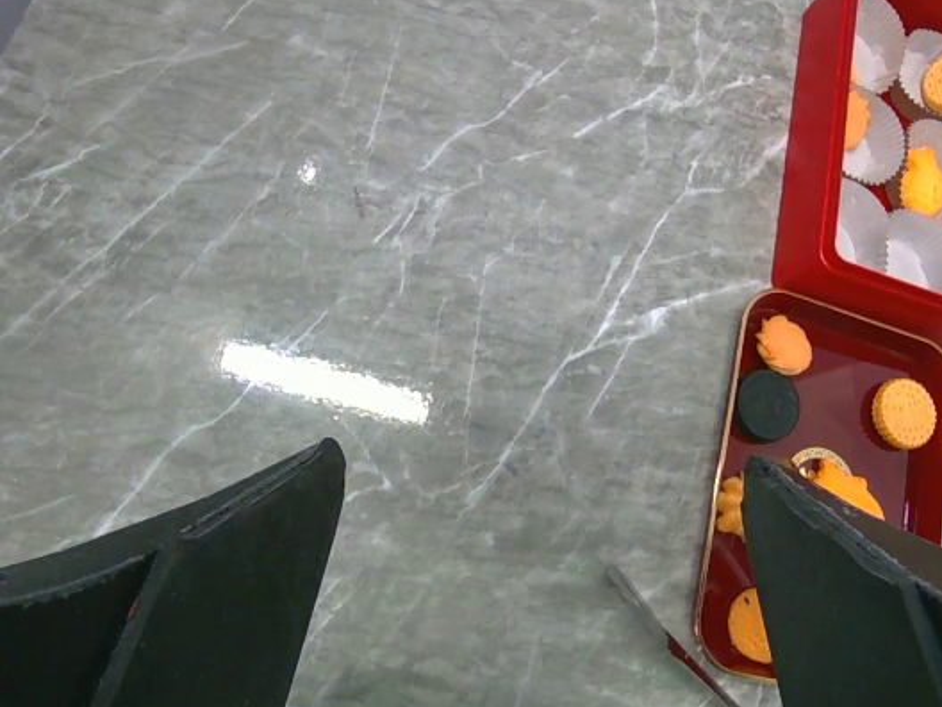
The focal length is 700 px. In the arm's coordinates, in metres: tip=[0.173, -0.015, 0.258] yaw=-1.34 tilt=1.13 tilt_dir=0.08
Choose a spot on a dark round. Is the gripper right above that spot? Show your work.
Dark round: pixel (768, 395)
Where the gripper would land: (421, 513)
Error right in the picture ~ 0.208 m
Error up in the picture ~ 0.078 m
Picture right, in the arm's axes = (cos(yaw), sin(yaw)) = (cos(-1.34), sin(-1.34)) = (0.229, -0.973)
Picture up, in the arm's axes = (-sin(yaw), cos(yaw)) = (0.973, 0.229)
Move = error right * picture right + error up * picture up = 0.208 * (0.229, -0.973) + 0.078 * (0.973, 0.229) = (0.124, -0.185) m
Target = tip + move = (0.173, -0.015) + (0.124, -0.185) = (0.297, -0.200) m
Length of the move = sqrt(0.124**2 + (-0.185)**2) = 0.223 m
Lined up (within 0.02 m)? 0.223 >= 0.02, so no
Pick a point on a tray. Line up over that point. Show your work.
Tray: pixel (859, 352)
Where the gripper would land: (421, 513)
Error right in the picture ~ 0.289 m
Error up in the picture ~ 0.117 m
Picture right, in the arm's axes = (cos(yaw), sin(yaw)) = (cos(-1.34), sin(-1.34)) = (0.229, -0.973)
Picture up, in the arm's axes = (-sin(yaw), cos(yaw)) = (0.973, 0.229)
Move = error right * picture right + error up * picture up = 0.289 * (0.229, -0.973) + 0.117 * (0.973, 0.229) = (0.180, -0.254) m
Target = tip + move = (0.173, -0.015) + (0.180, -0.254) = (0.353, -0.269) m
Length of the move = sqrt(0.180**2 + (-0.254)**2) = 0.311 m
Lined up before moving (within 0.02 m)? 0.311 >= 0.02, so no
